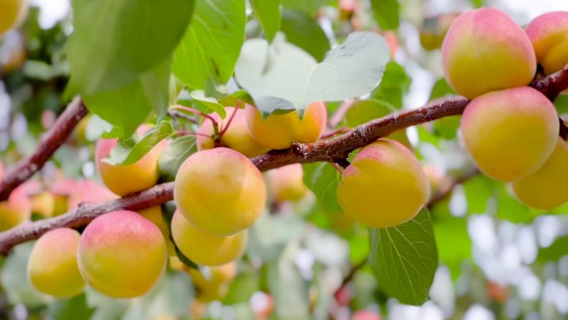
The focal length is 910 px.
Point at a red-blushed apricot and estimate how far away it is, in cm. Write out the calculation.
Position in the image: (510, 132)
Edge pixels: (466, 148), (556, 115)
Span in the image = √((556 − 466)² + (148 − 115)²) = 96 px
Actual span ≈ 4.3 cm
Distance from the camera = focal length × actual span / span in the image = 910 × 4.3 / 96 = 40.8 cm
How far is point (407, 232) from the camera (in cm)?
50.1
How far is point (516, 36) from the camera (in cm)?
41.5
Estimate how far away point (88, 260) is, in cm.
47.8
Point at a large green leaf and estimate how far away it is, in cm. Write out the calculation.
Position in the image: (310, 75)
Edge pixels: (237, 80), (386, 61)
Span in the image = √((386 − 237)² + (80 − 61)²) = 150 px
Actual span ≈ 7.6 cm
Distance from the camera = focal length × actual span / span in the image = 910 × 7.6 / 150 = 46.1 cm
